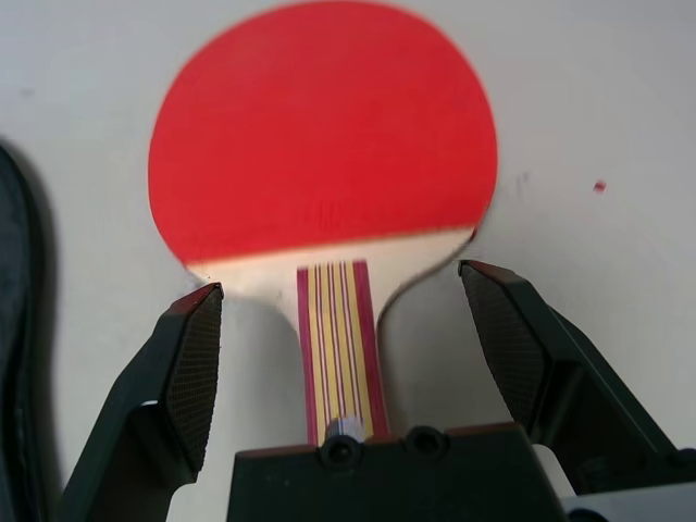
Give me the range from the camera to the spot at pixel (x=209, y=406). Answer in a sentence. The spot at pixel (x=209, y=406) lies at roughly 0.106 meters from the camera.
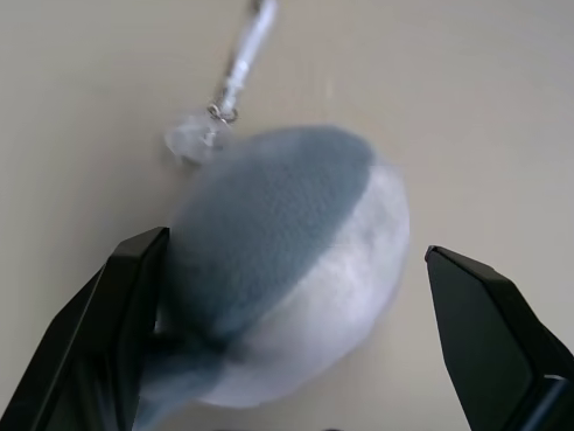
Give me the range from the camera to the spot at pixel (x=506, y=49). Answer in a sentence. The spot at pixel (x=506, y=49) lies at roughly 0.184 meters from the camera.
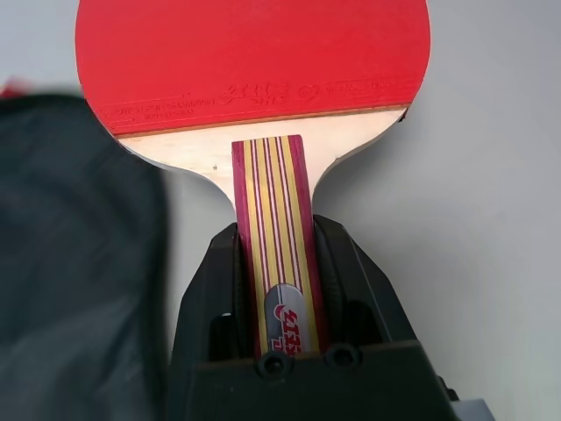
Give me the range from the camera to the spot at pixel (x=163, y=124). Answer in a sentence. The spot at pixel (x=163, y=124) lies at roughly 0.131 meters from the camera.
